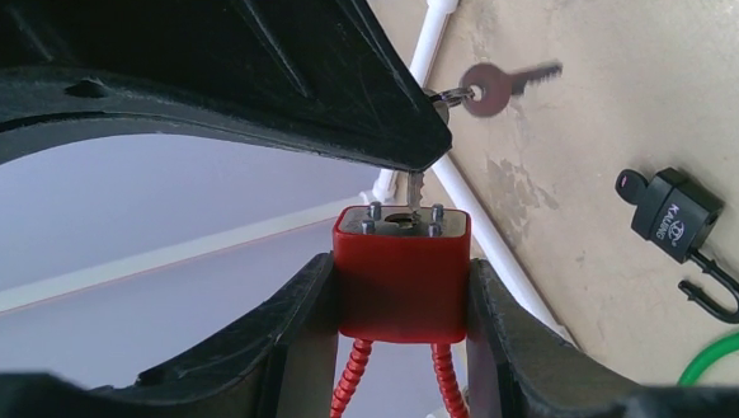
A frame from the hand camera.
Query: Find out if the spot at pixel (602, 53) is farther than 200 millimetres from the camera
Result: yes
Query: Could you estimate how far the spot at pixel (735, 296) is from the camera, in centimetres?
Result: 35.2 centimetres
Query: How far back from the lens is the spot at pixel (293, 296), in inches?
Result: 4.4 inches
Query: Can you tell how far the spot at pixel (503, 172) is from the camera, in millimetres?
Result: 582 millimetres
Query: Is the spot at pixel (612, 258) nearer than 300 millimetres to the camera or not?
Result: no
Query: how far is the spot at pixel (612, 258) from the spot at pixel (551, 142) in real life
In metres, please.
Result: 0.121 metres
